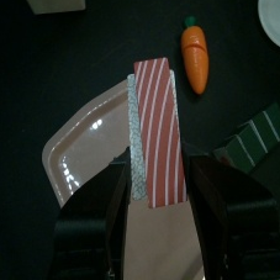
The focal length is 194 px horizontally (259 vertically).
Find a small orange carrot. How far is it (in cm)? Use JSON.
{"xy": [194, 58], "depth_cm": 27.6}
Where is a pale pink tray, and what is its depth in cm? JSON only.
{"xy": [79, 149], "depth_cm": 27.2}
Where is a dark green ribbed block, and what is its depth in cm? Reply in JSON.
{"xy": [253, 140], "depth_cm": 25.4}
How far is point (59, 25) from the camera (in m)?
0.307
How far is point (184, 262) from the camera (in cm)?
25.9
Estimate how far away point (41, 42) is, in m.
0.301
